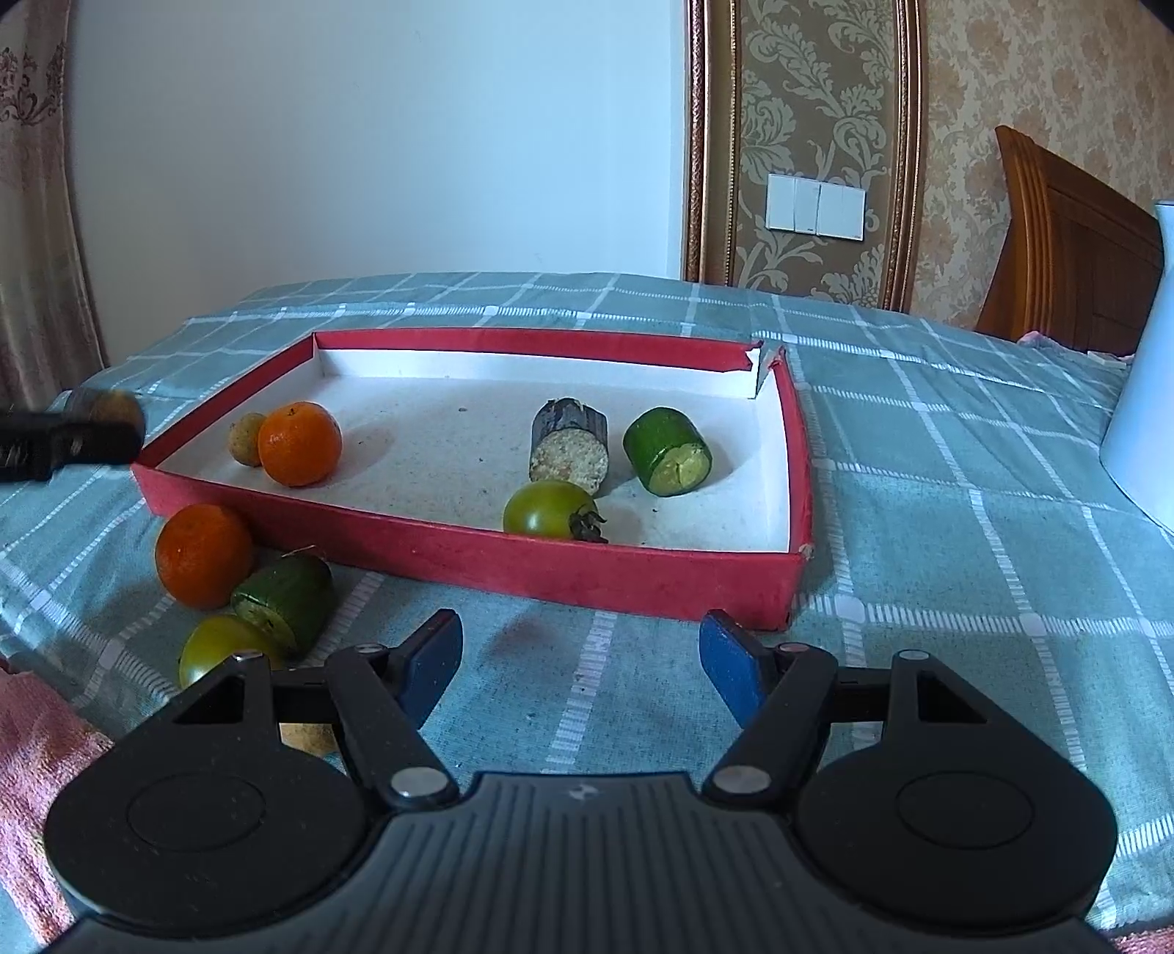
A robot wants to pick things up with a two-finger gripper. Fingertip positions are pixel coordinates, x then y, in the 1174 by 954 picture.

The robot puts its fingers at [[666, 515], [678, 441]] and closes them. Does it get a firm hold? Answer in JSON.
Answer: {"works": true}

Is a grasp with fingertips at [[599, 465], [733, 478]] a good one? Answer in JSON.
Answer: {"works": false, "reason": "blocked"}

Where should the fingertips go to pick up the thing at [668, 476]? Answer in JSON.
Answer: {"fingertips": [[630, 495], [720, 475]]}

